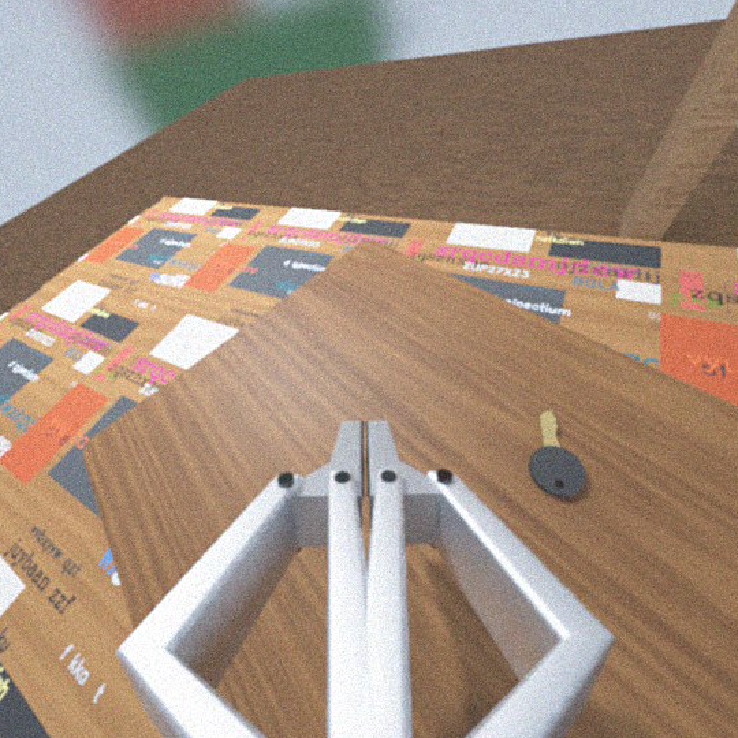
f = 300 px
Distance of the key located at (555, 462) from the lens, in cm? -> 14.1 cm
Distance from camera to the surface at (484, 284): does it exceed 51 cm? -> no
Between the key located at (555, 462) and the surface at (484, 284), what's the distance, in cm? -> 13.2 cm
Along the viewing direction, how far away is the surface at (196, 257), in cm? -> 31.4 cm
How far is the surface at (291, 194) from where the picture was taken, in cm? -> 209.1 cm
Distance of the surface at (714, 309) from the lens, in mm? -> 177 mm
